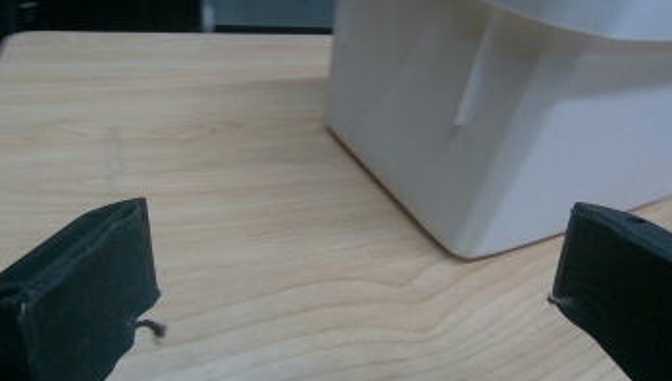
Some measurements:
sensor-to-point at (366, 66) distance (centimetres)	24.3
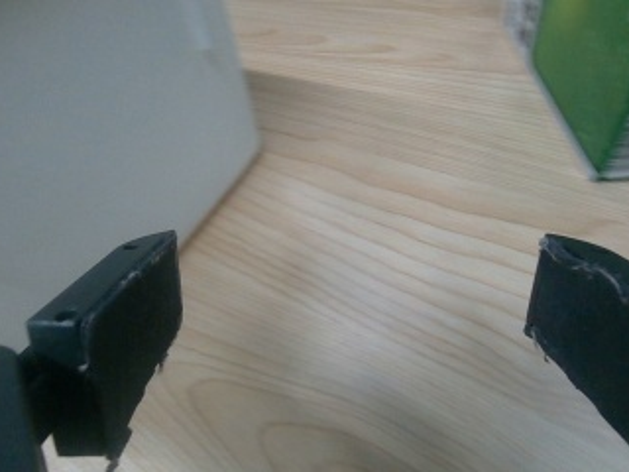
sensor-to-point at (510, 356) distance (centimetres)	13.7
